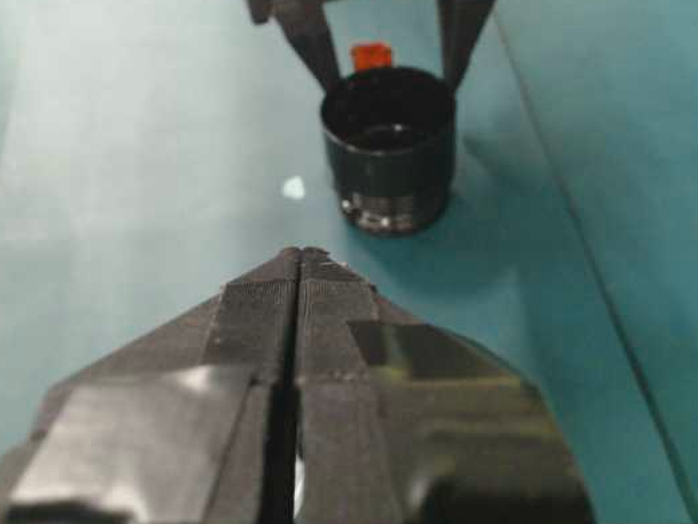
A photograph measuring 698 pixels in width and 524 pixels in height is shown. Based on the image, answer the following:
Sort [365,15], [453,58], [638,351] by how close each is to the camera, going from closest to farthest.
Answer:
[638,351], [453,58], [365,15]

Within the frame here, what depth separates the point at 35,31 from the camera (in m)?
0.653

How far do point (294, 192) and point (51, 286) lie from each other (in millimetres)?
149

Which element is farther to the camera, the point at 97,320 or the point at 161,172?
the point at 161,172

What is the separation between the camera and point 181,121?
1.836 feet

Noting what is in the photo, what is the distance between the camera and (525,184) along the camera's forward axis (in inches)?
19.31

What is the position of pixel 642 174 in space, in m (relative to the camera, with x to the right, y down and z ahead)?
(0.170, -0.051, 0.487)

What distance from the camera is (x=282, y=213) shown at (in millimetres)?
491

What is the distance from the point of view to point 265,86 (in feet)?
1.896

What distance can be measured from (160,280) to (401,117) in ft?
0.542

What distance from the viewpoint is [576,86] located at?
54.8cm

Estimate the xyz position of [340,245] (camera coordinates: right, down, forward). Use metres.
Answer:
(-0.004, -0.009, 0.470)

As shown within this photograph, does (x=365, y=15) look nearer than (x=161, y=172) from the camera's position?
No

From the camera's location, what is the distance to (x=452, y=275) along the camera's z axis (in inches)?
17.66

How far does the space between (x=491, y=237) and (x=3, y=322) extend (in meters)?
0.271

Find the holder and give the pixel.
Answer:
(390, 146)

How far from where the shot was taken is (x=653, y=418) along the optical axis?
380 millimetres

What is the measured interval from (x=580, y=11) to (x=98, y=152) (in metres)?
0.353
